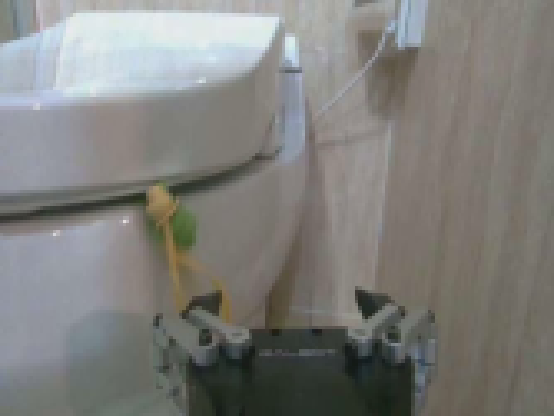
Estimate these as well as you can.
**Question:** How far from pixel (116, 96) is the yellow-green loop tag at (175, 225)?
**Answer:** The straight-line distance between the yellow-green loop tag at (175, 225) and pixel (116, 96) is 8 cm.

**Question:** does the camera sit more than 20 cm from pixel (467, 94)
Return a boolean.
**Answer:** true

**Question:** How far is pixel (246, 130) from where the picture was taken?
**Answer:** The camera depth at pixel (246, 130) is 31 cm.

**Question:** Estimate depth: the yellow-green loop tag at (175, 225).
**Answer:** The depth of the yellow-green loop tag at (175, 225) is 21 cm.

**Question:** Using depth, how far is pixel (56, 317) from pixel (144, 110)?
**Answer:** In the real scene, pixel (56, 317) and pixel (144, 110) are separated by 13 cm, point to point.

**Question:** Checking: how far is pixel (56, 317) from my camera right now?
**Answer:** In this image, the depth of pixel (56, 317) is roughly 19 cm.

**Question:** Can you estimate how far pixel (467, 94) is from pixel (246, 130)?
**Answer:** The distance from pixel (246, 130) to pixel (467, 94) is 33 cm.

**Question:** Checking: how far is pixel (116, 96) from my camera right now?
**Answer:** The camera is separated from pixel (116, 96) by 18 cm.

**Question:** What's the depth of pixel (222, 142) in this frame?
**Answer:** In camera coordinates, pixel (222, 142) has a depth of 27 cm.

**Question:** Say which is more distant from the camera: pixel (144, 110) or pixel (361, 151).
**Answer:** As for pixel (144, 110) and pixel (361, 151), the farther away is pixel (361, 151).

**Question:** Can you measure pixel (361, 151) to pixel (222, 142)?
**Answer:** Between pixel (361, 151) and pixel (222, 142), the distance is 58 cm.

